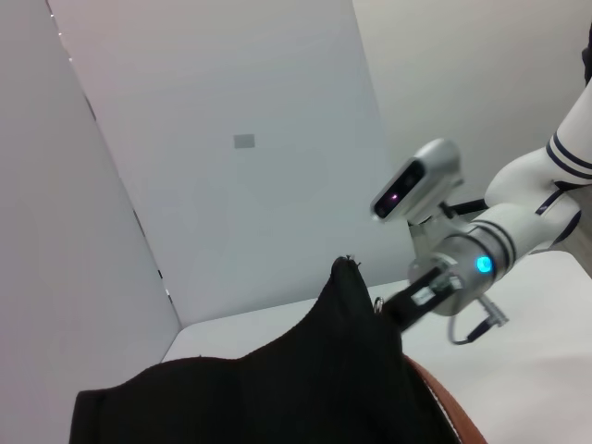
Camera-wise, the surface at (551, 18) or the surface at (87, 117), which is closer?
the surface at (87, 117)
Camera-wise, the surface at (115, 121) or the surface at (55, 196), which is closer?
the surface at (55, 196)
Camera-wise, the surface at (117, 24) or the surface at (526, 67), which is closer?
the surface at (117, 24)
Depth estimate for the surface at (235, 354), please. I need it in cm.
79.0 centimeters
how far between the surface at (55, 196) and the surface at (117, 24)
I need it in cm.
26.5 centimeters
If I drew a straight line from the surface at (526, 67) to the surface at (87, 117), how long would it be? I need it in cm.
198.3 centimeters
I want to know how far the surface at (551, 18) is from the surface at (115, 121). I need it in cm.
197.1 centimeters
